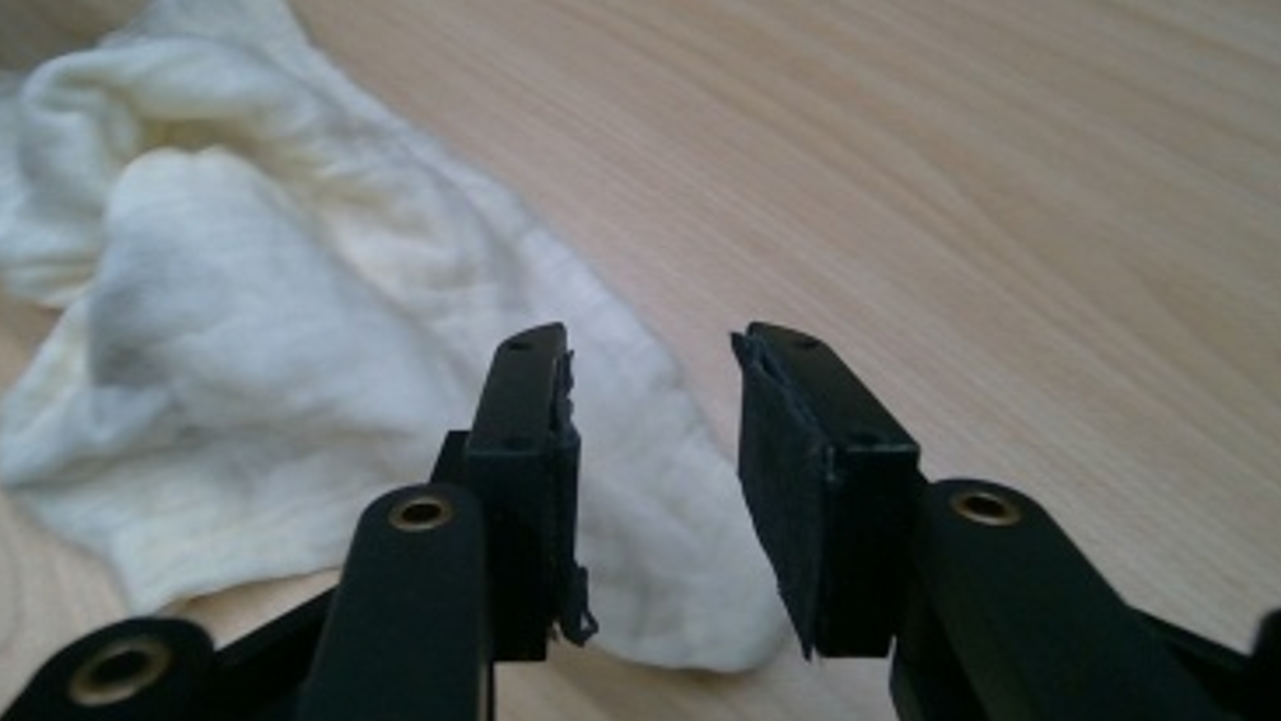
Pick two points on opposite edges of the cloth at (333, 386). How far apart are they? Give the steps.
Real size ≈ 12.8 cm
Edge pixels: (129, 602), (512, 198)
Apparent size = √((512 − 129)² + (602 − 198)²) = 557 px
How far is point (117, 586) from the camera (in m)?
0.154
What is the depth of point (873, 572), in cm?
7.2
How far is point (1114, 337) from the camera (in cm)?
17.6
